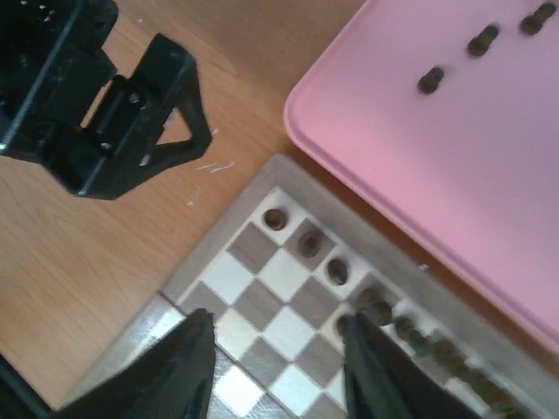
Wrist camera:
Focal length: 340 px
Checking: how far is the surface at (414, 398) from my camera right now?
The surface at (414, 398) sits about 0.053 m away.
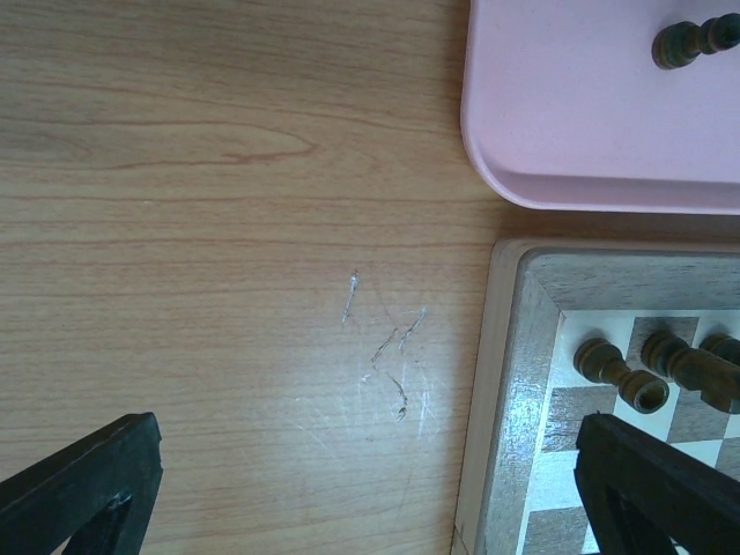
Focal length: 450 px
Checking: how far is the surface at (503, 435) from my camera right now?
The surface at (503, 435) sits about 0.181 m away.
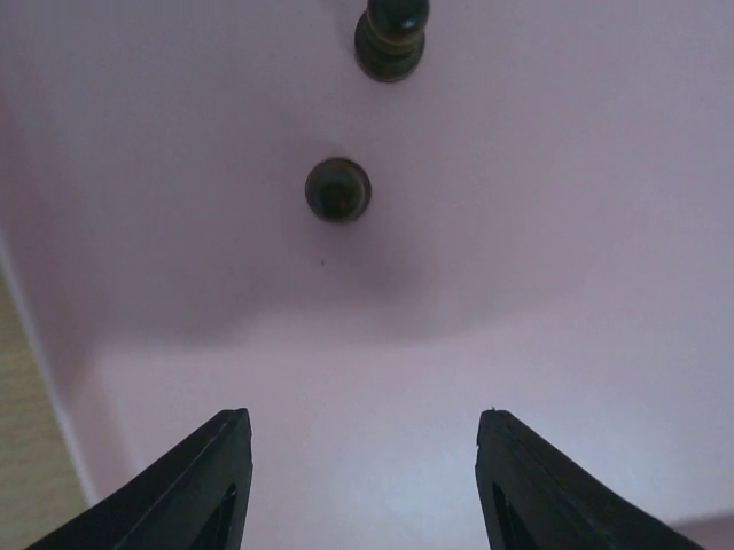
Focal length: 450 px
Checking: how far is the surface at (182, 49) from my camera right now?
The surface at (182, 49) sits about 0.101 m away.
